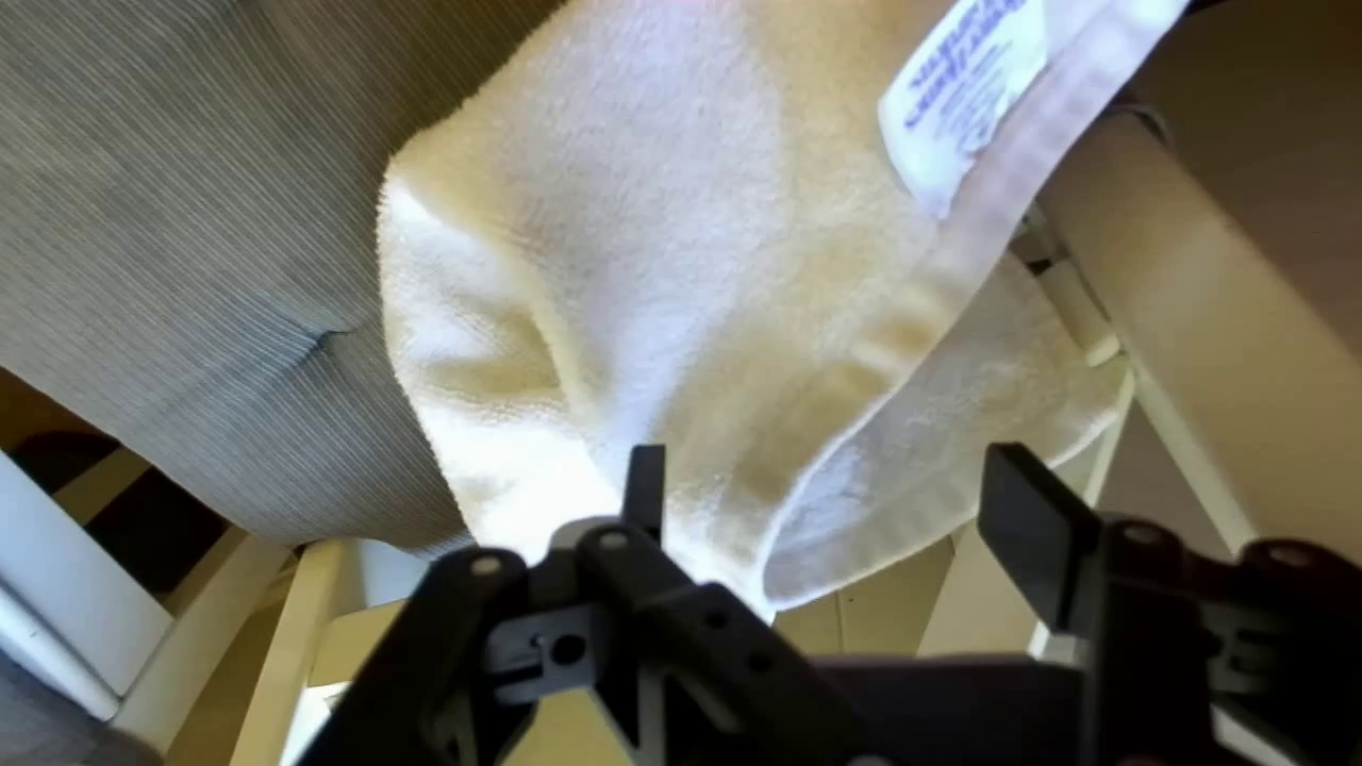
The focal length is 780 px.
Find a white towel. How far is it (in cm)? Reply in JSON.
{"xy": [660, 234], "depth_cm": 18.0}
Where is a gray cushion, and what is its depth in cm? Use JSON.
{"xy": [214, 214], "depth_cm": 25.0}
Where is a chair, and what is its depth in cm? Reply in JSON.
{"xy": [1213, 320], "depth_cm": 16.3}
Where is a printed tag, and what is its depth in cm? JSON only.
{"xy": [968, 97], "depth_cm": 16.3}
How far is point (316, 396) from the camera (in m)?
0.296
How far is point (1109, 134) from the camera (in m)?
0.202
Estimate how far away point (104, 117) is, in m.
0.233
